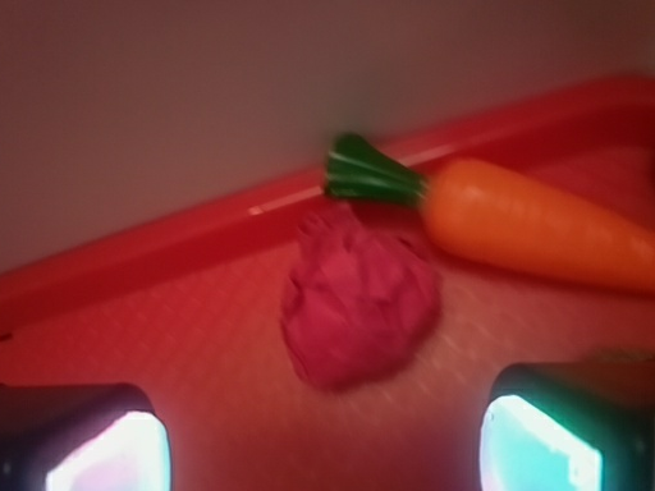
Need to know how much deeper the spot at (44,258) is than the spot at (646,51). Approximately 3.0 cm.
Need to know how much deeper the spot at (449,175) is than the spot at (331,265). Approximately 2.6 cm.
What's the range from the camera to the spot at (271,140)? I'd say 15.0 cm.
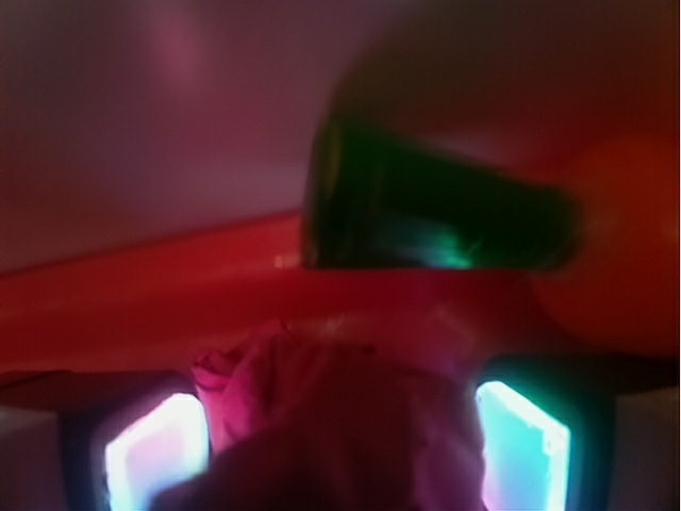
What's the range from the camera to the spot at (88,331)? I'd say 9.2 cm.
